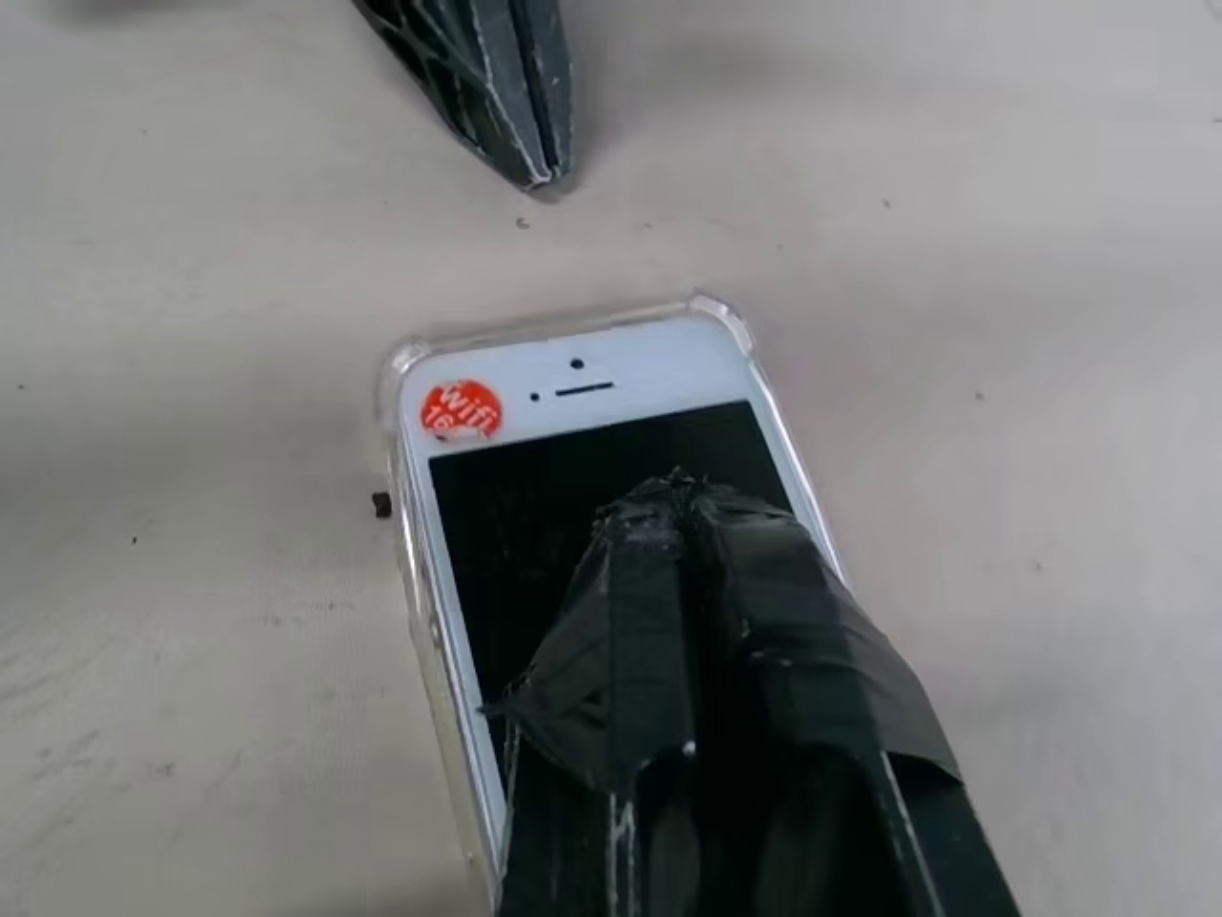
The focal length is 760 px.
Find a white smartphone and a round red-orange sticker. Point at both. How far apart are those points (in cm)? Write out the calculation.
White smartphone: pixel (527, 434), depth ≈ 10.4 cm
Round red-orange sticker: pixel (461, 409), depth ≈ 10.4 cm
Gap across the image ≈ 1.0 cm
Depth gap = 10.4 - 10.4 = 0.0 cm
Total distance = sqrt(gap across the image^2 + depth gap^2) = sqrt(1.0^2 + 0.0^2) = 1.0 cm
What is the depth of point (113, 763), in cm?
8.3
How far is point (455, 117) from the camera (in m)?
0.12
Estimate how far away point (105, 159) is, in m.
0.11
